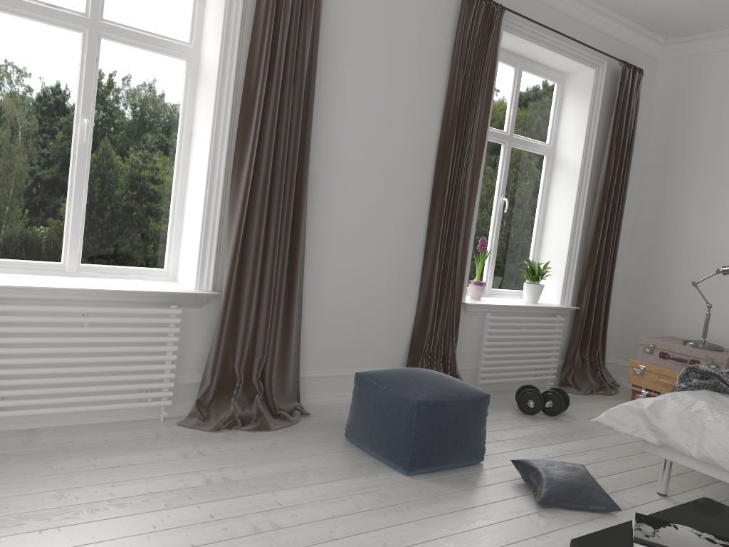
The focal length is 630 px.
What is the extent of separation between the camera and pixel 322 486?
2716mm

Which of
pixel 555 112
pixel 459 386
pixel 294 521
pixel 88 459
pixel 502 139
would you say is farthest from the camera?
pixel 555 112

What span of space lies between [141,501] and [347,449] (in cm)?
112

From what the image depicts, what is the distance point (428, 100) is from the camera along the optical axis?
13.4ft

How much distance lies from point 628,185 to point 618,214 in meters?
0.41

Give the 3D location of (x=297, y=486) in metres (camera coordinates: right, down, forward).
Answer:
(-0.29, 0.90, 2.68)

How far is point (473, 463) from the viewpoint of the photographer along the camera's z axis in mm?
3176

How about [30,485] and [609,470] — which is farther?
[609,470]

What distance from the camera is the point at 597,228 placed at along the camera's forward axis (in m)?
5.19

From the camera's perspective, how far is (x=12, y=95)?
9.99 ft

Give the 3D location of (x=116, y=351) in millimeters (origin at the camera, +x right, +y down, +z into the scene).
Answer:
(-1194, 375, 3039)

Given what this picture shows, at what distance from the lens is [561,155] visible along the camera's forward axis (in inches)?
210

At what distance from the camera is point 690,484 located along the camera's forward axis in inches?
130

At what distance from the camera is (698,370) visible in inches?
129

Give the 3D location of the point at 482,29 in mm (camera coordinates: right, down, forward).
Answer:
(779, -1612, 4175)

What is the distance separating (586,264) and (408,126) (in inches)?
84.0

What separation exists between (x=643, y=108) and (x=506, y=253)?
1.80 metres

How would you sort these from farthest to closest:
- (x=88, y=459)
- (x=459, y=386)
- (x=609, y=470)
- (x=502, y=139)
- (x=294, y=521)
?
(x=502, y=139) > (x=609, y=470) > (x=459, y=386) > (x=88, y=459) > (x=294, y=521)

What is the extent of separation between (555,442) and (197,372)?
2.11 meters

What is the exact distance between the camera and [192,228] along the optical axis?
136 inches

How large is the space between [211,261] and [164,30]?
1277 mm

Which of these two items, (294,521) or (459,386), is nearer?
(294,521)

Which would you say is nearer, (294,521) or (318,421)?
(294,521)
